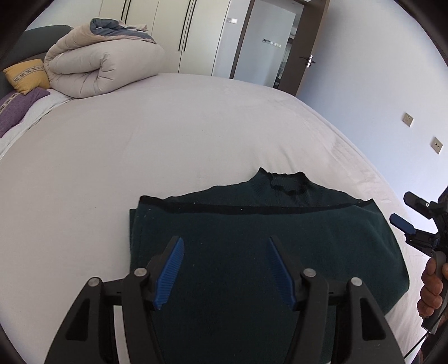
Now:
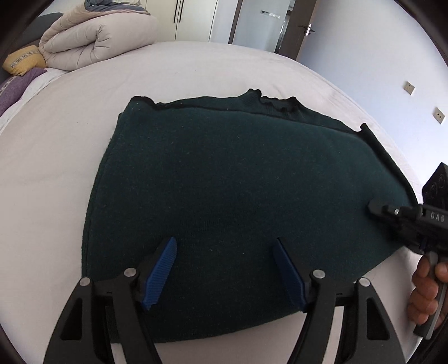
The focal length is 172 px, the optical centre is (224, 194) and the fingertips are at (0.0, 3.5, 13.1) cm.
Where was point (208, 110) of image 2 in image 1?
[222, 215]
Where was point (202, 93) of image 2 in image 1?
[213, 175]
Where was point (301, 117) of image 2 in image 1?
[309, 197]
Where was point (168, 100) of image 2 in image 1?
[179, 186]
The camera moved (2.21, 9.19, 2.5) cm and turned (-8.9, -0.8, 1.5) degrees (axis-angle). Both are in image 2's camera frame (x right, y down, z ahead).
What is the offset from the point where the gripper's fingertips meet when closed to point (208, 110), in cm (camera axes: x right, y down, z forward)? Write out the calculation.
In image 1: (222, 215)
Lens distortion: too large to triangulate
Estimated depth ~ 18.7 cm
Right of the camera ~ -1.9 cm
Down from the camera ~ -10.0 cm
From the fingertips = (right, down, depth) - fingertips = (-1.9, -10.0, 18.7) - (0.0, 3.5, 13.1) = (-1.9, -13.5, 5.6) cm
Would the fingertips close on that exact spot? no
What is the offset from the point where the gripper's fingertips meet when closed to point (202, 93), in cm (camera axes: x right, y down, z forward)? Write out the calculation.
In image 1: (213, 175)
Lens distortion: too large to triangulate
Estimated depth ~ 25.4 cm
Right of the camera ~ -3.6 cm
Down from the camera ~ -16.9 cm
From the fingertips = (right, down, depth) - fingertips = (-3.6, -16.9, 25.4) - (0.0, 3.5, 13.1) = (-3.6, -20.4, 12.3) cm
Would the fingertips close on that exact spot? no
